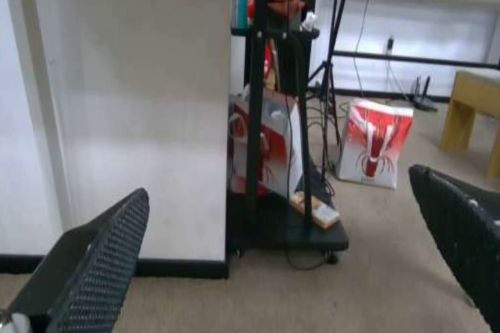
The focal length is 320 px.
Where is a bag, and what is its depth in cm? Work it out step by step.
Position in the image: (377, 128)
Edges: (343, 137), (401, 148)
Span in pixels = √((401 - 343)² + (148 - 137)²) = 59 px
Actual span ≈ 26.8 cm
Distance from the camera = focal length × actual span / span in pixels = 320 × 26.8 / 59 = 145.4 cm
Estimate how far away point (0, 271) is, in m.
0.94
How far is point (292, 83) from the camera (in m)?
1.09
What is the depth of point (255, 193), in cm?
104.5
